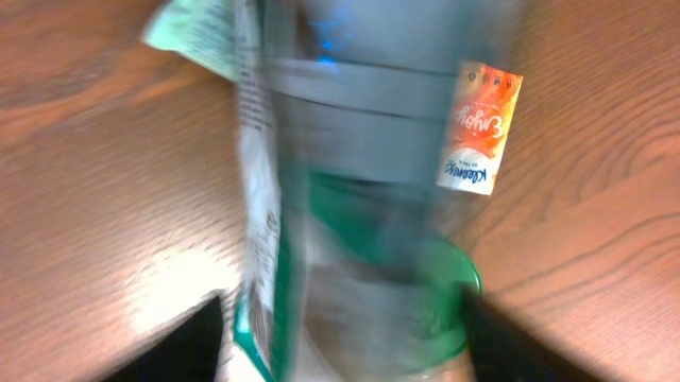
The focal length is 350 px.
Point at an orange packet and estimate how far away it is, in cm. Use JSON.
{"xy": [487, 91], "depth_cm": 19.2}
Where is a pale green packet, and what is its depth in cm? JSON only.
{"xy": [189, 27], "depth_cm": 15.9}
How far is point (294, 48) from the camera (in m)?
0.185
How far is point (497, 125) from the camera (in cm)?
19.7
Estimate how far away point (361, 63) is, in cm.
19.5
